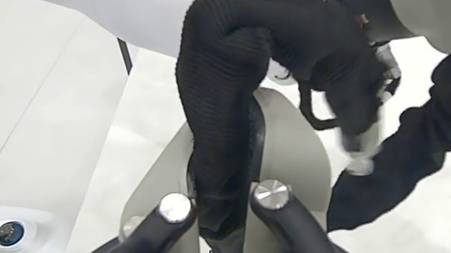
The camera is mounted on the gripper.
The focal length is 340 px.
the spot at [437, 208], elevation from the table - 0.0 inches
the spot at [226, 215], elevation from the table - 8.5 inches
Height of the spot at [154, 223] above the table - 9.5 inches
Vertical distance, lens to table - 12.5 inches
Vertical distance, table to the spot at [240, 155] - 9.2 inches
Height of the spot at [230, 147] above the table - 9.4 inches
